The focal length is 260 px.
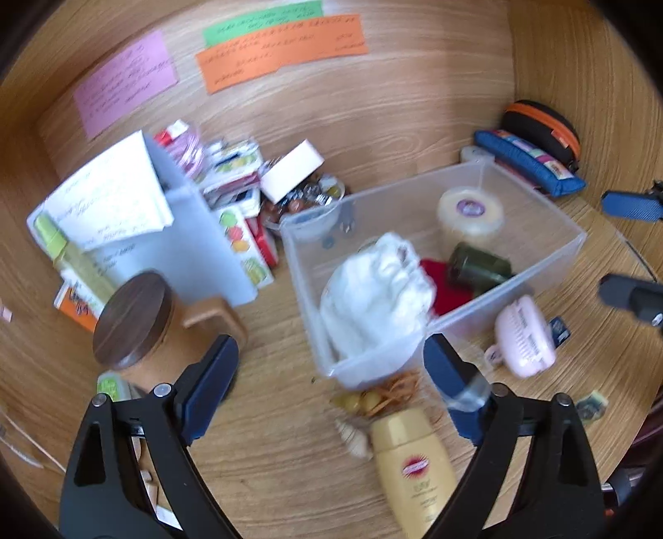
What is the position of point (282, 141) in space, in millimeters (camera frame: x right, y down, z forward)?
(-64, -168, 301)

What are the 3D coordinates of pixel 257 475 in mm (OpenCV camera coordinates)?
(-60, 168, 150)

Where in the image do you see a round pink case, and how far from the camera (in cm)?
(524, 336), 13.1 cm

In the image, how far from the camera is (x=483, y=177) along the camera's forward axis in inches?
10.35

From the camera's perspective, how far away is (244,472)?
6.00 inches

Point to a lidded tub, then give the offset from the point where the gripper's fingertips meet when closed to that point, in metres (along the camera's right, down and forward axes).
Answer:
(470,214), offset (0.129, -0.085, 0.076)

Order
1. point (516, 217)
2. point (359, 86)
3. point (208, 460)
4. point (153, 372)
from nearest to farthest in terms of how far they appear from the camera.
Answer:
point (153, 372) < point (208, 460) < point (516, 217) < point (359, 86)

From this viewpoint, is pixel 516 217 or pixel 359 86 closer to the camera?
pixel 516 217

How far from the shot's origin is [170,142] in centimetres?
20.1

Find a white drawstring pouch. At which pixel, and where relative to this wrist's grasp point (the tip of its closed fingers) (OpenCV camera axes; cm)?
(373, 299), offset (3.0, -1.4, 4.6)

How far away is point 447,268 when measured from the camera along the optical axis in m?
0.208

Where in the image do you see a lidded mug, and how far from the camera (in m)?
[137,324], 0.132 m

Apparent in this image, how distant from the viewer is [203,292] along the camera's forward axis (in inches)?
10.19

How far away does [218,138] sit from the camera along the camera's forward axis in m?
0.268

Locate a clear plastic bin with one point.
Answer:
(572, 245)

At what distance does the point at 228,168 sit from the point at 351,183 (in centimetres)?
20.2

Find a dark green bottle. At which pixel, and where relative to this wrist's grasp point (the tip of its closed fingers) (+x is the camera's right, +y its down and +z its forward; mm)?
[477,265], offset (121, -37, 57)

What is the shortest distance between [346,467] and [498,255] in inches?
10.37

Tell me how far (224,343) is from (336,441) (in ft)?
0.430

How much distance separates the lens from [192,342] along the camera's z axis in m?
0.164

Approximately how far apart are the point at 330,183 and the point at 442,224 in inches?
5.88

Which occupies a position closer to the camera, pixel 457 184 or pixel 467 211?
pixel 467 211

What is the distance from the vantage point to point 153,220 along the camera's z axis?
0.471ft
